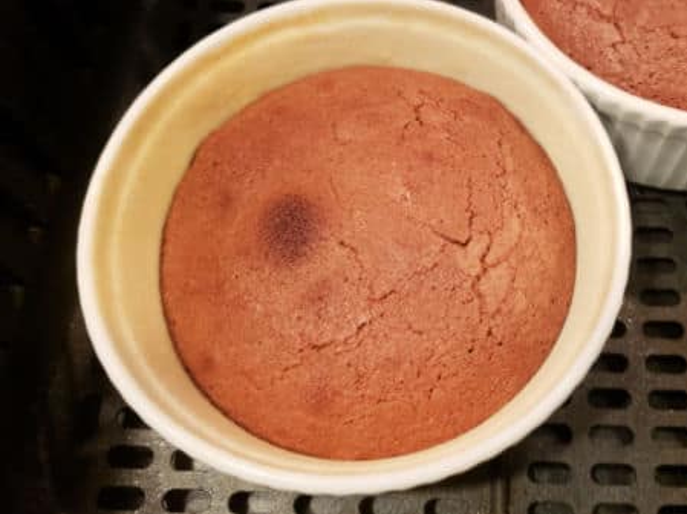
The white ramekin @ (239, 84) is approximately 0.106 m in width.
Going straight from the browned cake crust @ (366, 263) to the white ramekin @ (239, 84) covers 0.051 m.
The physical width of the browned cake crust @ (366, 263) comes out to 0.080 m.
In camera coordinates, the ramekin rim @ (366, 478) has a depth of 0.245 m.
From the image, the width of the ramekin rim @ (366, 478) is estimated at 0.098 m.
